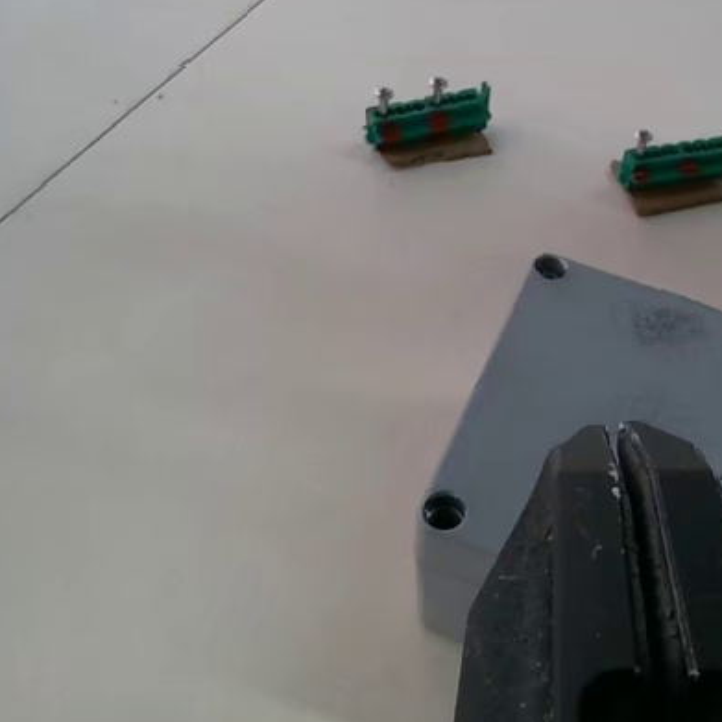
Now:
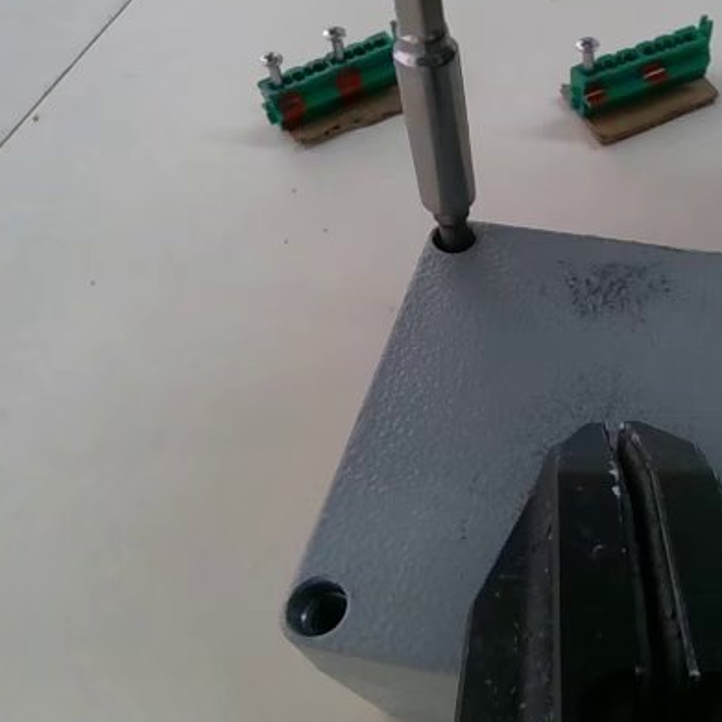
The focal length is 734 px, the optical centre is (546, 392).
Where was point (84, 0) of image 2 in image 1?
[210, 4]
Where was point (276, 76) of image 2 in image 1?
[383, 106]
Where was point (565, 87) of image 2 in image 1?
[616, 163]
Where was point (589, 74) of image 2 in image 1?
[639, 158]
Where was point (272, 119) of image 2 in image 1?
[369, 140]
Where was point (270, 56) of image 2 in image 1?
[383, 90]
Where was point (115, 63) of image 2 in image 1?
[234, 64]
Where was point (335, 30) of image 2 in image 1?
[438, 80]
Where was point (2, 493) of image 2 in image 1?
[116, 405]
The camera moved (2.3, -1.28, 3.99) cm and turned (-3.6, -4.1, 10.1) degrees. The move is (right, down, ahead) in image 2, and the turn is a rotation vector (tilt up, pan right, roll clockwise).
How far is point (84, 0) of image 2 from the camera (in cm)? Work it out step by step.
In image 1: (210, 4)
Lens distortion: too large to triangulate
Depth ≈ 27.3 cm
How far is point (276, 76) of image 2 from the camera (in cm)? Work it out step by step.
In image 1: (383, 106)
Lens distortion: small
Corrected for the turn = (383, 106) rotated by (3.6, 4.1, -10.1) degrees = (382, 86)
Parallax in x = 382 - 276 = 106 px
Pixels from centre = 382 - 546 = -164 px
Depth = (focal length * move right - pixels from centre * move ahead) / parallax = (734 * 2.3 - (-164) * 3.99) / 106 = (1688.2 - (-654.36)) / 106 = 2342.56 / 106 = 22.1 cm
